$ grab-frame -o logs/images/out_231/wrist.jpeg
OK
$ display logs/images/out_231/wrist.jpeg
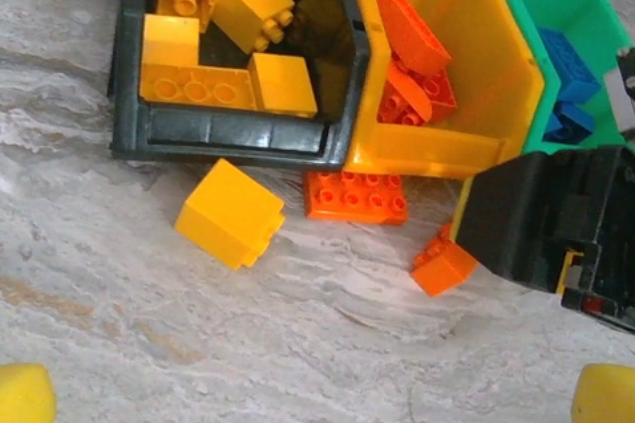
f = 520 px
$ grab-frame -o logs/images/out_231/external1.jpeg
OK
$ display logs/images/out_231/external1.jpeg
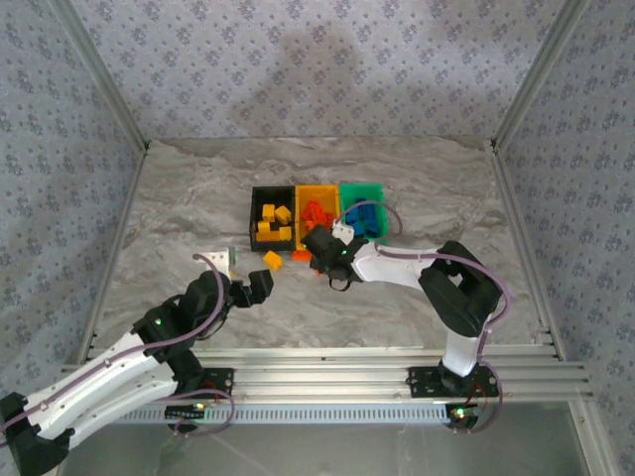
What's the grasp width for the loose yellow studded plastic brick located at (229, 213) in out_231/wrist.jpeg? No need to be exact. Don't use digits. Four centimetres
